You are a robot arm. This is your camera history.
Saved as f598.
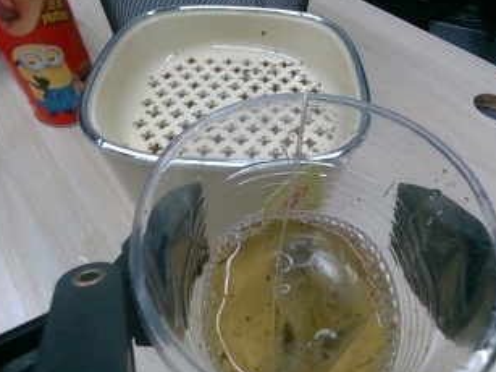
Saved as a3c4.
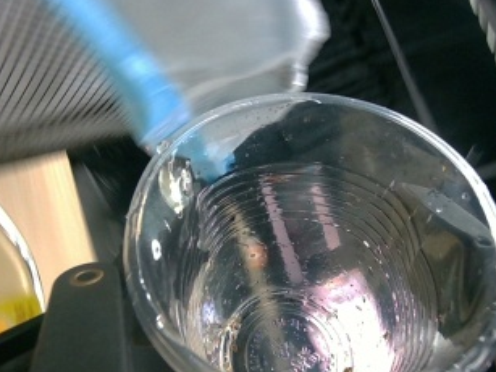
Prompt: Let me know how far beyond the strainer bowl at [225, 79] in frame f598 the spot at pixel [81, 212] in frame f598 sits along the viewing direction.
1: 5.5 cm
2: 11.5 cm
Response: 1

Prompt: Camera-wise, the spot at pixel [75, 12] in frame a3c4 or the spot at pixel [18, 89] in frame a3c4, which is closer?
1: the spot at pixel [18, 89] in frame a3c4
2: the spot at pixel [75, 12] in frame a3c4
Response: 2

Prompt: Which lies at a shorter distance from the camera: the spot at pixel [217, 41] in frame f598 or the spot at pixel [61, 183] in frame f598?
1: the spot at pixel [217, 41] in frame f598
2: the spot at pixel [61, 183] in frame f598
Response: 1

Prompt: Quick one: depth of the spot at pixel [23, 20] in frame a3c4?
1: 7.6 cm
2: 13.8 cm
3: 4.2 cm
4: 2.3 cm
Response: 2

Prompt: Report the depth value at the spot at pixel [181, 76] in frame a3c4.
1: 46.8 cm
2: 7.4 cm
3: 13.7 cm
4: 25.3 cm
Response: 3

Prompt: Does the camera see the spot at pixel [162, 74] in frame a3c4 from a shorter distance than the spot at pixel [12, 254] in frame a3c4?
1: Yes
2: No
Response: 1

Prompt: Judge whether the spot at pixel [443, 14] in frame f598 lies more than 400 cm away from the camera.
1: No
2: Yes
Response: 1

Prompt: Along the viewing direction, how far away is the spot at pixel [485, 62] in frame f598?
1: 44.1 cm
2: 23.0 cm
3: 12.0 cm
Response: 1

